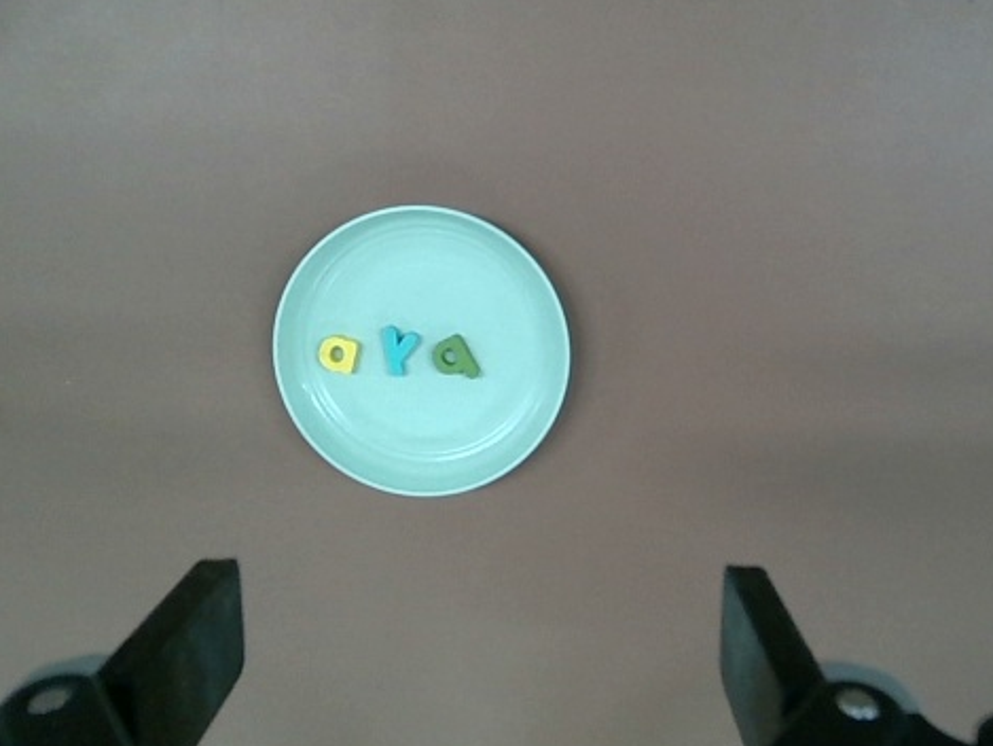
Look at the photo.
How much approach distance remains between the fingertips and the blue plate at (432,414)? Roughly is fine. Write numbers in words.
forty centimetres
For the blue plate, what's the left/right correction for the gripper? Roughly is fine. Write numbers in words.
left six centimetres
